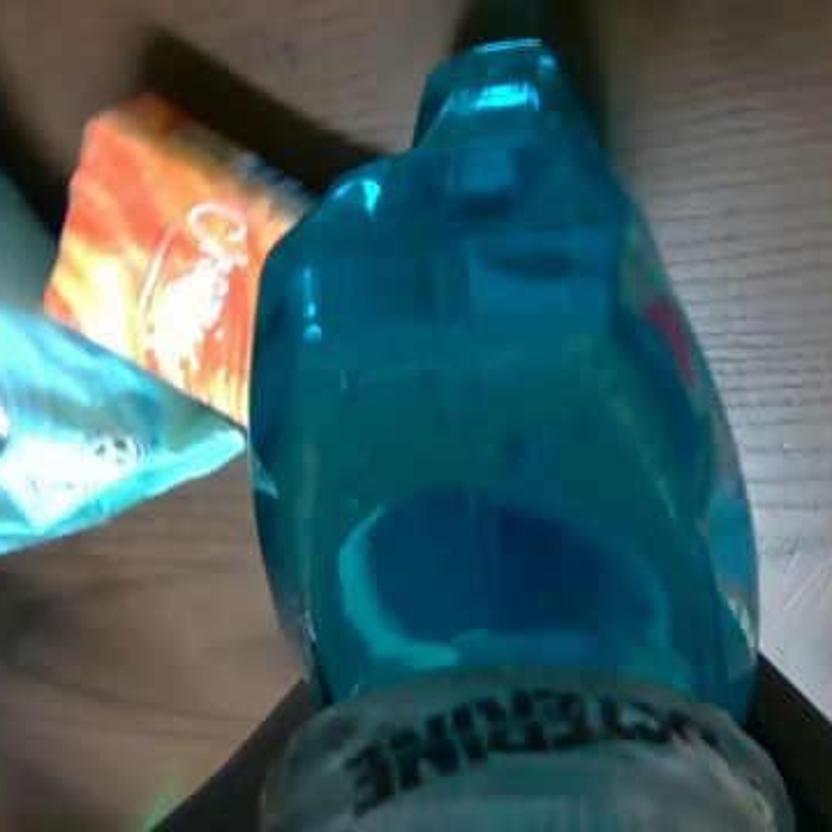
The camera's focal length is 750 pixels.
Suppose the image is cut in two down the middle and only the right piece is saved. Is the orange packet at pixel 183,216 in the saved piece? Answer in JSON.
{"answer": "no"}
If this photo were mirrored left to right, would the orange packet at pixel 183,216 end up on the right half? Answer in JSON.
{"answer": "yes"}
If fog creeps into the image from the bottom edge, which of the bottle at pixel 507,539 or the orange packet at pixel 183,216 is swallowed first? Answer in JSON.
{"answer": "the bottle"}
With a depth crop keeping only points farther than some threshold, which of the bottle at pixel 507,539 or the orange packet at pixel 183,216 could be kept while the other is removed? Answer in JSON.
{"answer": "the orange packet"}
